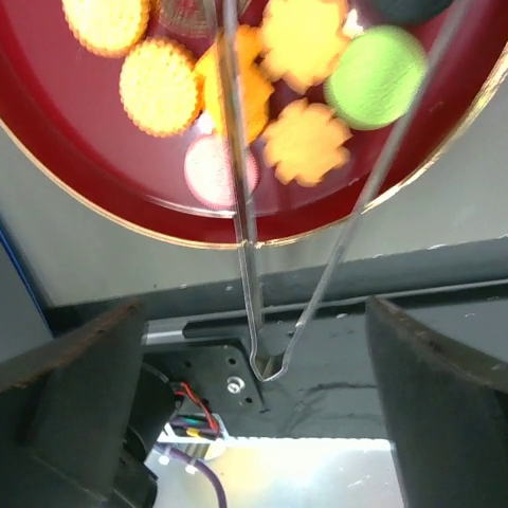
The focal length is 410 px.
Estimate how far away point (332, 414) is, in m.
0.312
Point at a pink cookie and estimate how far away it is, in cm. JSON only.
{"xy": [206, 159], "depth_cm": 24.2}
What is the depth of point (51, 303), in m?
0.357
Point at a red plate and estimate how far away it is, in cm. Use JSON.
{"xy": [49, 90], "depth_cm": 25.8}
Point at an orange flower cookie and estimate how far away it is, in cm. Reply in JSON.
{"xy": [305, 140], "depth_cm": 21.4}
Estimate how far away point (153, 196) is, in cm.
27.1
